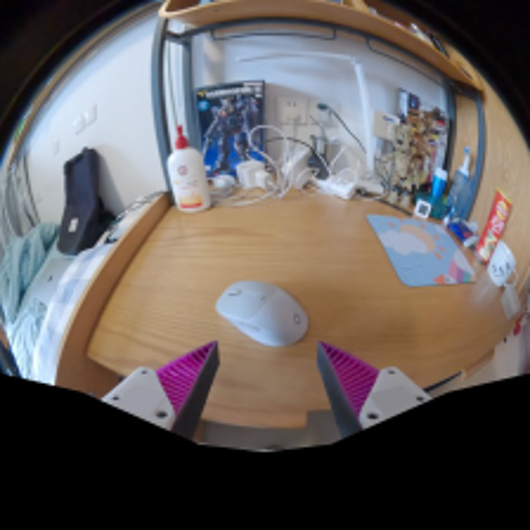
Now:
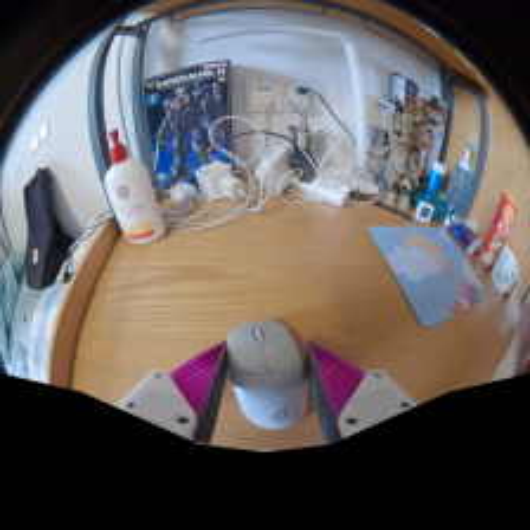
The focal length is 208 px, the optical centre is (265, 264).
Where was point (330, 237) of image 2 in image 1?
[334, 218]
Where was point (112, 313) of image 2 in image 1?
[161, 253]
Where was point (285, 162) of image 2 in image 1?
[304, 162]
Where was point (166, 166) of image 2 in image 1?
[212, 160]
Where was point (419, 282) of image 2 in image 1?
[406, 255]
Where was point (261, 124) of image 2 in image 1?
[288, 132]
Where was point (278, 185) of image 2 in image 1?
[297, 179]
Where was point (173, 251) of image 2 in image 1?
[216, 218]
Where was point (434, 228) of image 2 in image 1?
[431, 223]
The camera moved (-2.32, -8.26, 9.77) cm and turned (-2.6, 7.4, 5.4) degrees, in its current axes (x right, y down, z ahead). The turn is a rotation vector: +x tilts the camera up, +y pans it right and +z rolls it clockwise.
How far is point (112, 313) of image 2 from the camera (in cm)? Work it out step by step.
Match in image 1: (161, 253)
Lens distortion: too large to triangulate
Estimated depth: about 22.0 cm
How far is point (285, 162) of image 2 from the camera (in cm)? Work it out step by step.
Match in image 1: (304, 162)
Lens distortion: too large to triangulate
Estimated depth: about 35.1 cm
